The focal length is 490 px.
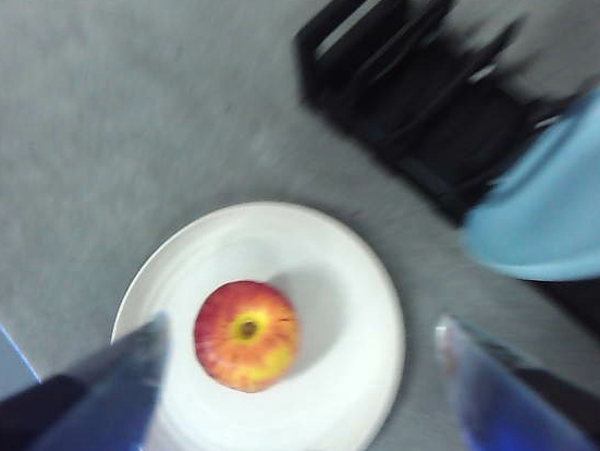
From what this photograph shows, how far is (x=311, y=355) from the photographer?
34.7cm

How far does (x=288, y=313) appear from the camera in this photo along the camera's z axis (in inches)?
11.86

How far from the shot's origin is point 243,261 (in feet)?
1.22

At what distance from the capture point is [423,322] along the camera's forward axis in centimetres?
35.3

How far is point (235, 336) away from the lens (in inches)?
11.58

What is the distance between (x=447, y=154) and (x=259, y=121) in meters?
0.16

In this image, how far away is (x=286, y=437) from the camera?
33.1 cm

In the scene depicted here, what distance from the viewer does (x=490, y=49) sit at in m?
0.32

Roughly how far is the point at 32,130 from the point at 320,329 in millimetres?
305

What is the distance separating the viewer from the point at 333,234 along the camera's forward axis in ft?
1.17

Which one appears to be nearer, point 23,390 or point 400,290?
point 23,390

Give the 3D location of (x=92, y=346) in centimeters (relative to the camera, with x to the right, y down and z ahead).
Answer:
(-15.5, 9.1, 36.8)

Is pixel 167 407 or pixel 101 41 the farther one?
pixel 101 41

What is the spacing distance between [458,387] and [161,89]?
401 mm

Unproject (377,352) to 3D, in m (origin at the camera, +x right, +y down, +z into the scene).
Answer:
(0.053, 0.087, 0.335)

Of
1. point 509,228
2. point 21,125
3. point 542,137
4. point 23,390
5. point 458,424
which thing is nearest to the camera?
point 23,390

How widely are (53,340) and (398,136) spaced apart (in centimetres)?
29.8

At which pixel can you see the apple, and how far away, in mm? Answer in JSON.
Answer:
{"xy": [247, 334], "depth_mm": 295}
